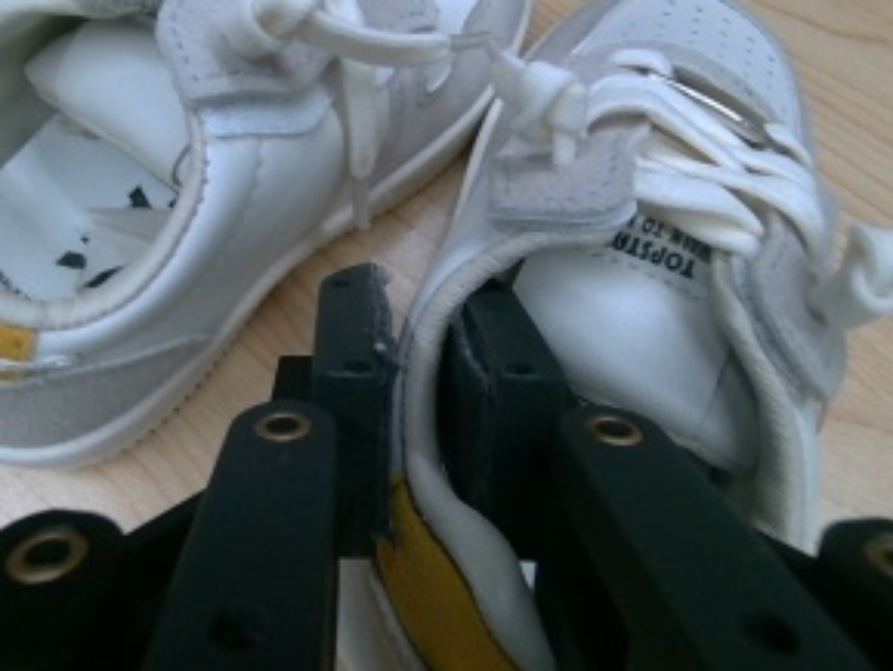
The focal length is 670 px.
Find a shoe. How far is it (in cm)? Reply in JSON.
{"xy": [644, 214], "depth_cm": 9.7}
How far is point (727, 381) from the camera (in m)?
0.09
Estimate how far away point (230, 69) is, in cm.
9.1
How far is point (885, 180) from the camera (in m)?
0.17
